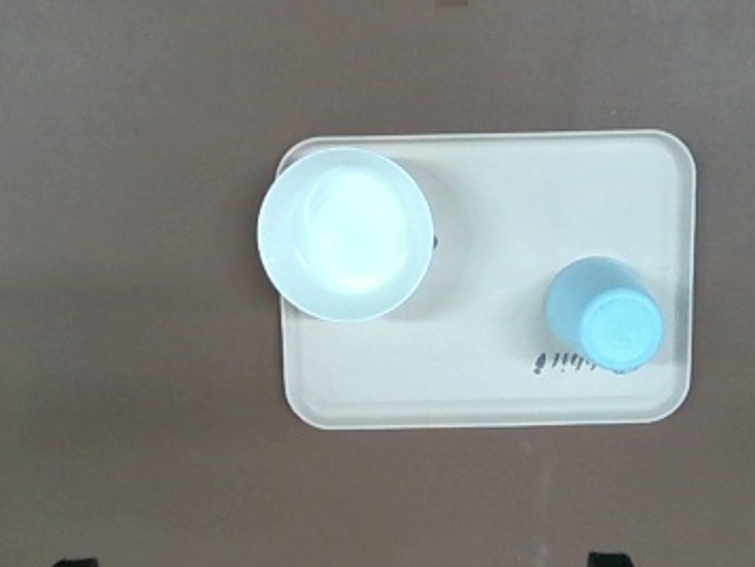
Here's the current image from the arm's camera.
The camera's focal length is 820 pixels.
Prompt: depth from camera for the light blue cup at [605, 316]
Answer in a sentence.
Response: Seen from the camera, the light blue cup at [605, 316] lies at a depth of 20.6 in.

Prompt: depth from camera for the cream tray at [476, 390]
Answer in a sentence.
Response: Seen from the camera, the cream tray at [476, 390] lies at a depth of 24.6 in.

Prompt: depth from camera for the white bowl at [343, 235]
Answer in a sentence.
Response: Seen from the camera, the white bowl at [343, 235] lies at a depth of 23.2 in.

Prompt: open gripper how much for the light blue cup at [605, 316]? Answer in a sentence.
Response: The width of the light blue cup at [605, 316] is 2.5 in.

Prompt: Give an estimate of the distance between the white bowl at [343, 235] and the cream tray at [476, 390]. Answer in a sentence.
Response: The Euclidean distance from the white bowl at [343, 235] to the cream tray at [476, 390] measures 6.2 in.

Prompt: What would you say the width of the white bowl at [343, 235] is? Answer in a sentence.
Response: The physical width of the white bowl at [343, 235] comes out to 4.7 in.

